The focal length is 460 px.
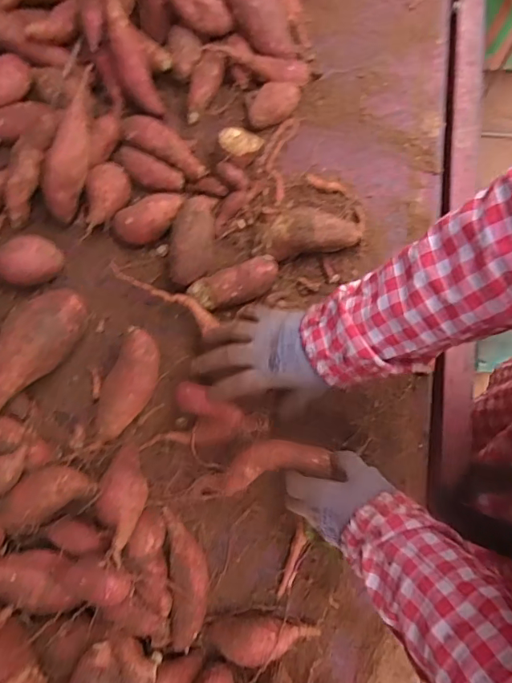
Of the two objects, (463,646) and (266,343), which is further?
(266,343)

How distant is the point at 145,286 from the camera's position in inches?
22.88

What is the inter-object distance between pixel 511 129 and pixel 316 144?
1.11 meters

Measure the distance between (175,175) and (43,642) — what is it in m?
0.55

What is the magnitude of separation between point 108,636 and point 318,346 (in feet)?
1.21

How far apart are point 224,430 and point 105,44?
50.3 centimetres

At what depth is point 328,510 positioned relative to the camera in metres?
0.44

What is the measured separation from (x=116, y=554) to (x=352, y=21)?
75.0 centimetres

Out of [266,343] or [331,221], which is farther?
[331,221]

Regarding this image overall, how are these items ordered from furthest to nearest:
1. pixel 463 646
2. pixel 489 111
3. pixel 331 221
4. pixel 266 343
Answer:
pixel 489 111, pixel 331 221, pixel 266 343, pixel 463 646

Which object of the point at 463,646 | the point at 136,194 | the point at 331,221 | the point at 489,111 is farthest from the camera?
the point at 489,111

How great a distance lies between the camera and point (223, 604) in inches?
20.87

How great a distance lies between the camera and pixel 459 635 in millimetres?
310

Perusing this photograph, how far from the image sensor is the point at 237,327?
0.50m

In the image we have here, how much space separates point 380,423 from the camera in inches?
21.85

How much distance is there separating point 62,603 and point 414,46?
2.733 feet

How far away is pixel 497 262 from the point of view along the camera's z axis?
0.32m

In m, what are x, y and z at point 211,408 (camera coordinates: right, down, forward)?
(-0.049, 0.073, 0.510)

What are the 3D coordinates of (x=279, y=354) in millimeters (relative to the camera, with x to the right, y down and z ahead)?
(24, 13, 464)

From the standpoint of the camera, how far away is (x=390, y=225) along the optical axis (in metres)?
0.60

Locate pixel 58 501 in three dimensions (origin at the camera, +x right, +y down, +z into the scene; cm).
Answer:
(-21.8, 17.7, 51.1)

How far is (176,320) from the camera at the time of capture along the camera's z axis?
2.016 ft

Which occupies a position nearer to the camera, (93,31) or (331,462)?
(331,462)
